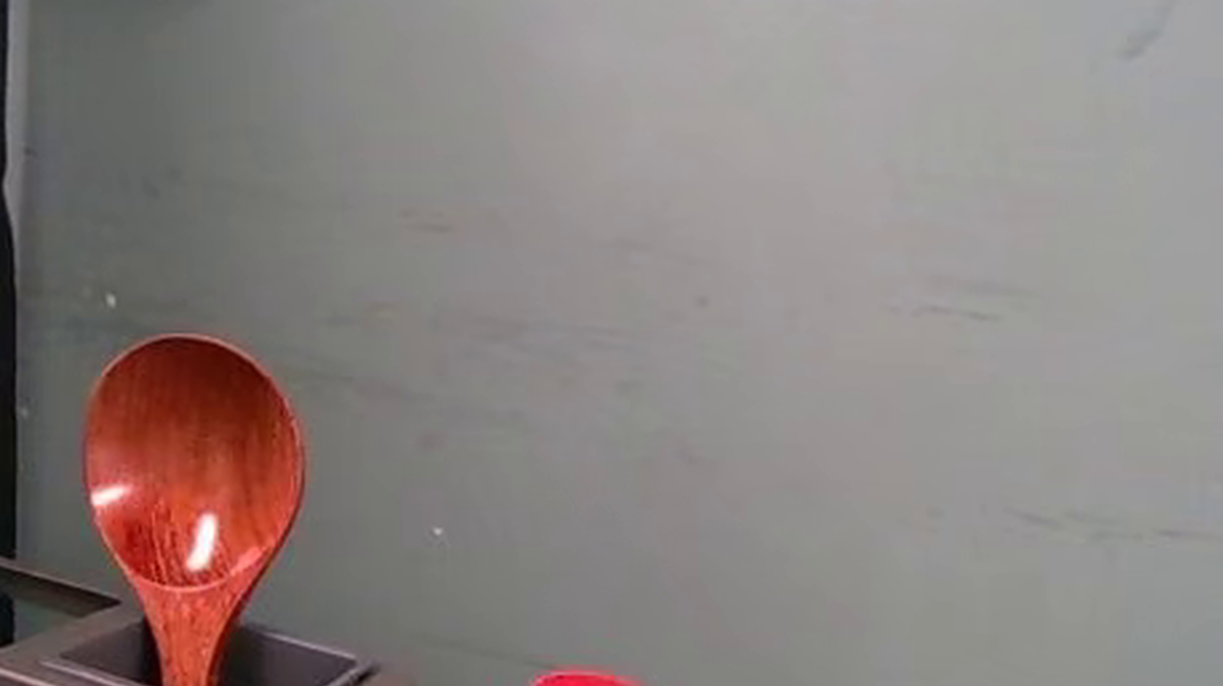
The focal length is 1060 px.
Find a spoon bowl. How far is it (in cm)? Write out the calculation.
Location: (193, 444)
Endpoints: (109, 550), (304, 468)
Size in the image = √((304 - 109)² + (550 - 468)²) = 212 px
Real size ≈ 5.6 cm
Depth = focal length × real size / size in the image = 1060 × 5.6 / 212 = 28.0 cm
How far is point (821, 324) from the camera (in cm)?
73.9
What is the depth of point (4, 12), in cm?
88.2
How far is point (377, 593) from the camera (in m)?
0.872
